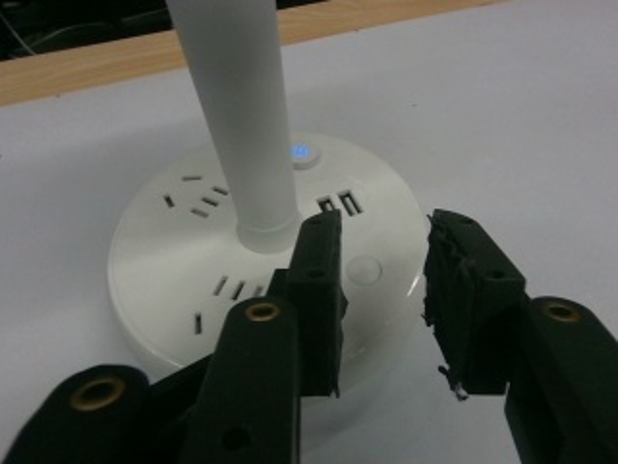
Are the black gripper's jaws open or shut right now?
Open
I'd like the distance from the camera to the plain round button seen at [364, 267]. Give it in cm.
14.5
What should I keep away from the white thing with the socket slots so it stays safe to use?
Water and other liquids
Which of the pole seen at [232, 116] and the surface at [147, 72] is at the greater distance from the camera?
surface at [147, 72]
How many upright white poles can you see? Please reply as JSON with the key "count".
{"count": 1}
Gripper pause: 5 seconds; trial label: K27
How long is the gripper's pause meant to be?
5 seconds
